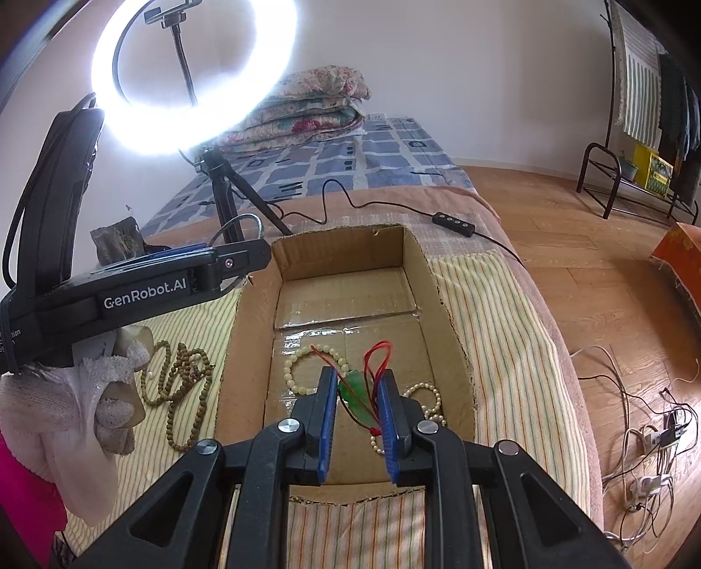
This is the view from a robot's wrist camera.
Query: I want to know how far pixel (523, 170) is from the camera.
Result: Depth: 134.7 cm.
Query: I want to know how far pixel (487, 268) is from the camera.
Result: Depth: 30.5 cm.
Query: I want to know how far pixel (207, 205) is from the camera.
Result: Depth: 63.3 cm.
Query: I want to know how far pixel (497, 391) is from the camera.
Result: Depth: 21.0 cm.
Query: I want to know how far pixel (442, 141) is from the camera.
Result: Depth: 131.2 cm.
Query: I want to know how far pixel (242, 335) is from the camera.
Result: Depth: 22.7 cm.
Query: What depth would a depth sensor at the camera report for pixel (519, 169)?
Result: About 134.9 cm.
